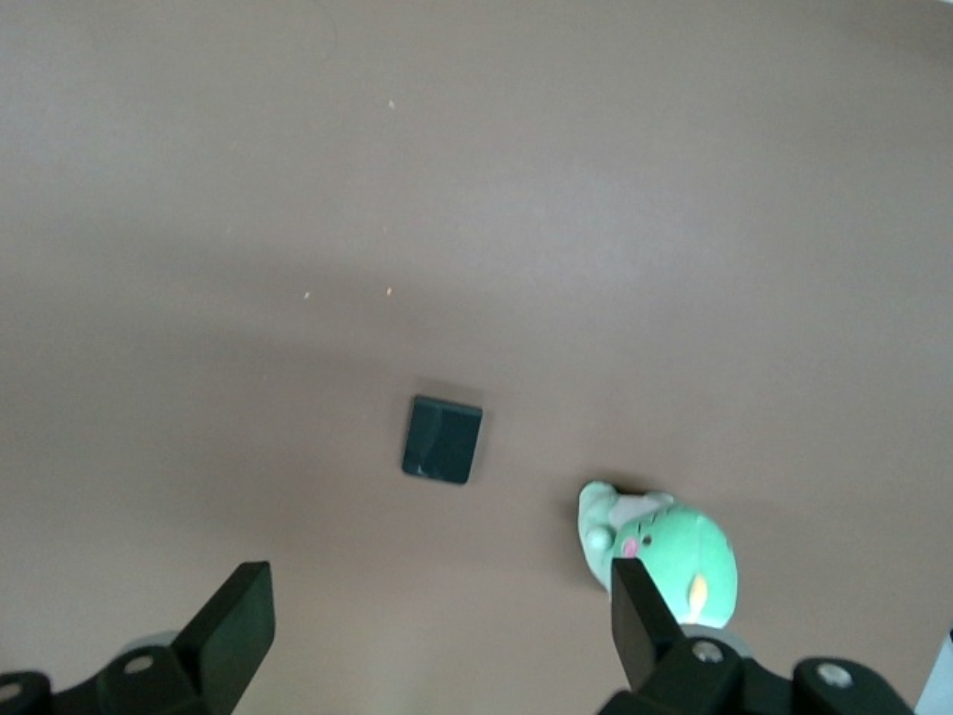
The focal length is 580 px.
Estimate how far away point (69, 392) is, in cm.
60.0
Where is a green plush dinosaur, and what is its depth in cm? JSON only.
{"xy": [687, 554], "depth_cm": 45.0}
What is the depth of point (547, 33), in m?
0.534
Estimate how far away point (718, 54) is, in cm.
53.6
